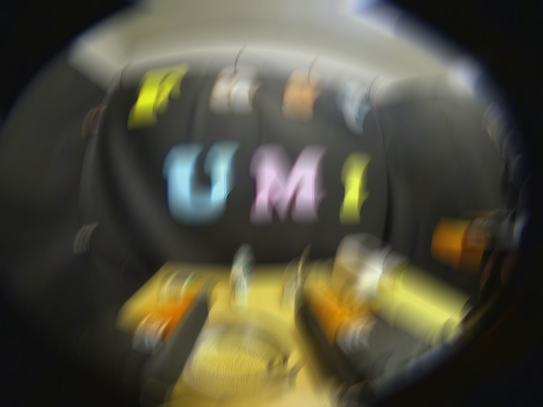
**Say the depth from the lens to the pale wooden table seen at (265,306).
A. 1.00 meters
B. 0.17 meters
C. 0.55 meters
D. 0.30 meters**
C

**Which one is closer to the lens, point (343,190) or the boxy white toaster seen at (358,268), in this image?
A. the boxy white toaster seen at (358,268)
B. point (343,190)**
A

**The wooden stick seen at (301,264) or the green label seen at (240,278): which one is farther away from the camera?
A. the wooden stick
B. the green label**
A

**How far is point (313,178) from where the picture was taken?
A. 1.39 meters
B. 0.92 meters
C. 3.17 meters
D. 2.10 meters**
B

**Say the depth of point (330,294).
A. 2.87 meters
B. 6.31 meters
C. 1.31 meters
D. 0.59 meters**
D

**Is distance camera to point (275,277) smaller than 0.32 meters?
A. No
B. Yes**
A

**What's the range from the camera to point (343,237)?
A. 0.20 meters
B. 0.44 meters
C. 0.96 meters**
C

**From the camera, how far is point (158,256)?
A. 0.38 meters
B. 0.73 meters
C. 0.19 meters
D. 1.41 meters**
B

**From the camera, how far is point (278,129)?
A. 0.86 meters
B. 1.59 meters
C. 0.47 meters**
A

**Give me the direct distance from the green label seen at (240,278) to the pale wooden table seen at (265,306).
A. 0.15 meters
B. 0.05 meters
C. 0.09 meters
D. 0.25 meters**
A

